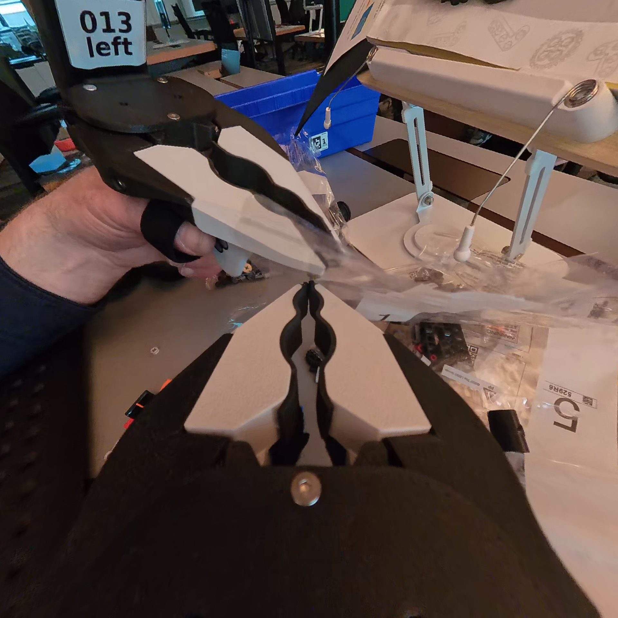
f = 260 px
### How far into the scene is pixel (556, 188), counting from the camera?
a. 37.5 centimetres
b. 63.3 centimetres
a

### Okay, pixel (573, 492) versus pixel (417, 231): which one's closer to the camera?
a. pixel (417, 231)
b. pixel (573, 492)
b

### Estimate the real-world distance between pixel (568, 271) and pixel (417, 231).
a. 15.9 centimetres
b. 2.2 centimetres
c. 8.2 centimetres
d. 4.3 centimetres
a

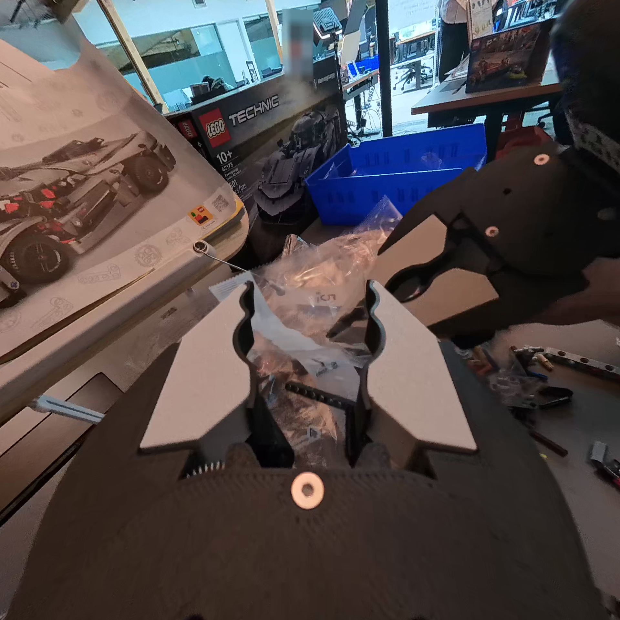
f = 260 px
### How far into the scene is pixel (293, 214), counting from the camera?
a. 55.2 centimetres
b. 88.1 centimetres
a

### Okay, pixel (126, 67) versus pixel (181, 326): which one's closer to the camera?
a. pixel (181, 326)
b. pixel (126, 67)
a

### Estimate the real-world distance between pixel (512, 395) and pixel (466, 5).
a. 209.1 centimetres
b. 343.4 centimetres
a

